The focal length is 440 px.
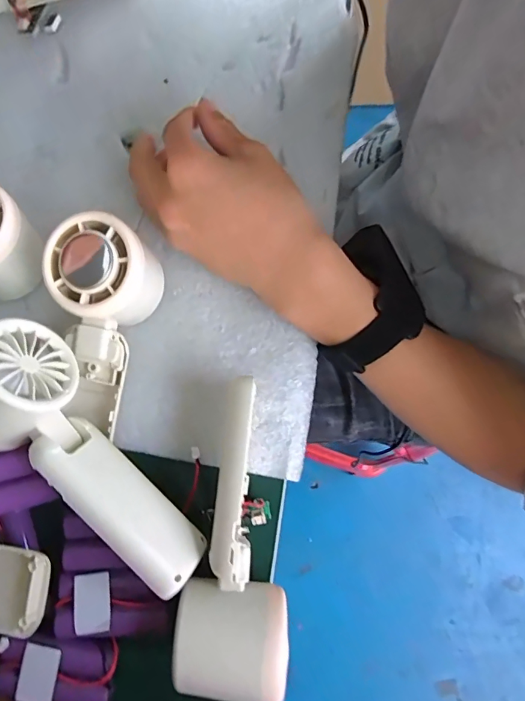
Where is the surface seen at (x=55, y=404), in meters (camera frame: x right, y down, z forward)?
(-0.107, 0.028, 0.209)

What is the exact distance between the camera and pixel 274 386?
28.1 centimetres

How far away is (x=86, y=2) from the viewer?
0.335m

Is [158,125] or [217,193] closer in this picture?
[217,193]

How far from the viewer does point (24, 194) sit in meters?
0.302

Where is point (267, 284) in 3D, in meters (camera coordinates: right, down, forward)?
(0.000, -0.036, 0.260)

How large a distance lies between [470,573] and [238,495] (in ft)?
3.087

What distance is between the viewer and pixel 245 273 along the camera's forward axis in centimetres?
26.2

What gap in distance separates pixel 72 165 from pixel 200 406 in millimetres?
198

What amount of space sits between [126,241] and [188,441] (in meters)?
0.122

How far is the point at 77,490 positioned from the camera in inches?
8.36

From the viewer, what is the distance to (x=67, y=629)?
22.2 cm

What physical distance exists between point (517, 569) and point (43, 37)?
1160 mm

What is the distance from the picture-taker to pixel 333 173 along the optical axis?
12.47 inches

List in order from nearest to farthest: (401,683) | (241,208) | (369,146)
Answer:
(241,208)
(369,146)
(401,683)

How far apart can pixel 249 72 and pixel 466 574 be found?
1.005 m

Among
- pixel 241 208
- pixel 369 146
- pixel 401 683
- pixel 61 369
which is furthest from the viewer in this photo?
pixel 401 683

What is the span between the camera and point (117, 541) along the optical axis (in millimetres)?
210

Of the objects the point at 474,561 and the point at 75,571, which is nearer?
the point at 75,571

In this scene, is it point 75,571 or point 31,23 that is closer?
point 75,571

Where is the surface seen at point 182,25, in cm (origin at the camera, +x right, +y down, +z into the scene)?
(-6.4, -23.7, 34.6)

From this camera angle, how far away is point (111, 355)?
248 mm

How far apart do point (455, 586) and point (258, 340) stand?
921 millimetres
